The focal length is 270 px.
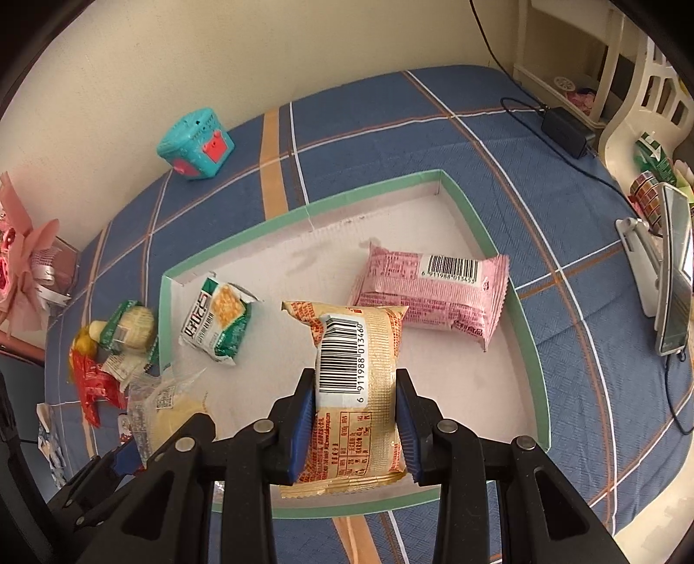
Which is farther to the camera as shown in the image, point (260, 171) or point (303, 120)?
point (303, 120)

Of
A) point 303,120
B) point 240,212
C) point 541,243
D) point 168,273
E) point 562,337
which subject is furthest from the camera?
point 303,120

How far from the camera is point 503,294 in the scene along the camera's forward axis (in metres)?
0.155

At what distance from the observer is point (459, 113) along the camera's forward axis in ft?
0.824

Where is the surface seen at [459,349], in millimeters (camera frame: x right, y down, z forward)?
(77, 31, 179)

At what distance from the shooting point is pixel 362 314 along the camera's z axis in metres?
0.118

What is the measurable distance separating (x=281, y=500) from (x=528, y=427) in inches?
7.81

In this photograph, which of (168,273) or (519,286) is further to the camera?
(168,273)

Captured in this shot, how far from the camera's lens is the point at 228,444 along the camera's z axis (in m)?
0.070

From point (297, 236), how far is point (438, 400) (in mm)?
182

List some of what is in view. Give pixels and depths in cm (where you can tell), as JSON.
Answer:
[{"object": "green-white cracker packet", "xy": [216, 320], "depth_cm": 19.7}, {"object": "pink packet", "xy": [428, 290], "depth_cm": 15.8}, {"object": "phone stand", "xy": [641, 276]}, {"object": "pastry", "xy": [166, 412]}, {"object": "barcode", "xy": [353, 390], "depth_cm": 10.3}]

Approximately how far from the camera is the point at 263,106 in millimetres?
340

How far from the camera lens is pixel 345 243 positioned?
223 millimetres

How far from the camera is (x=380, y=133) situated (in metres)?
0.257

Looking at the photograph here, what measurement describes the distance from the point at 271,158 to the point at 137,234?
255 millimetres

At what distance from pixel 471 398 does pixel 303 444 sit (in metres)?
0.134

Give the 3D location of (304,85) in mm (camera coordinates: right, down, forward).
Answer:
(-78, -364, 323)

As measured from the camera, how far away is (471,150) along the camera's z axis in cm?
22.9
